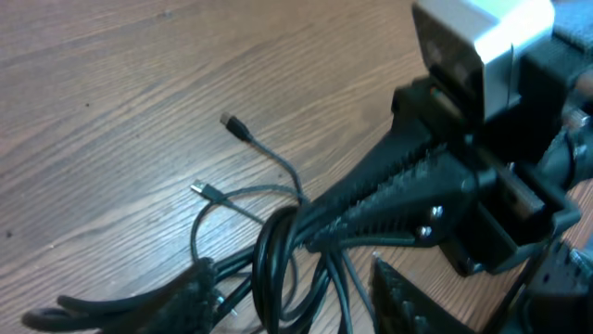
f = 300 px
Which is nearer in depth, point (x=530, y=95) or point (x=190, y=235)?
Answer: point (x=530, y=95)
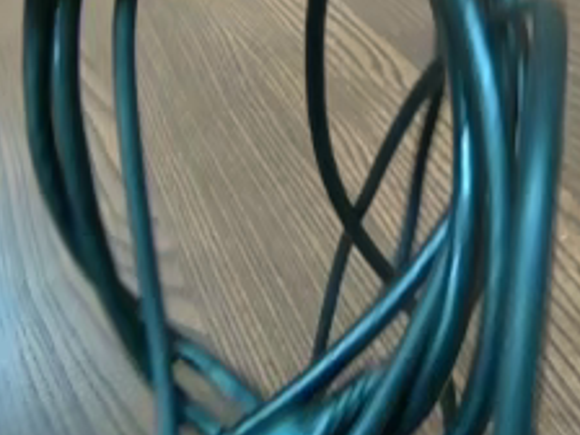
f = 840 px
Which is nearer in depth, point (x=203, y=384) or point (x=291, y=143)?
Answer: point (x=203, y=384)
